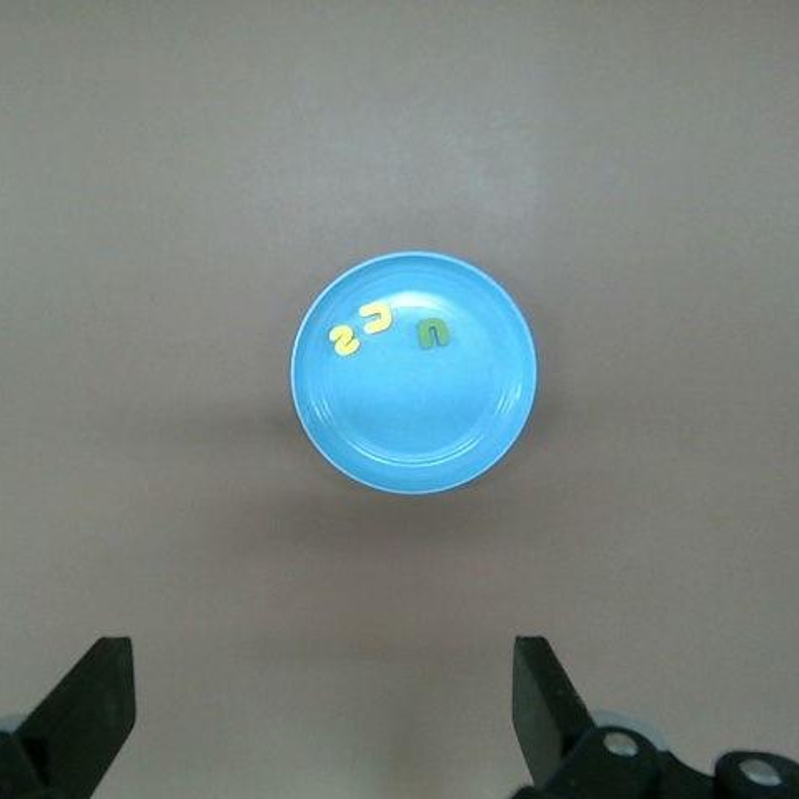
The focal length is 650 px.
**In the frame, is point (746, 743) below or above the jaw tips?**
below

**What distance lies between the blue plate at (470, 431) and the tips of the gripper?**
15.4in

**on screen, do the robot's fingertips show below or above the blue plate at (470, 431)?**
below

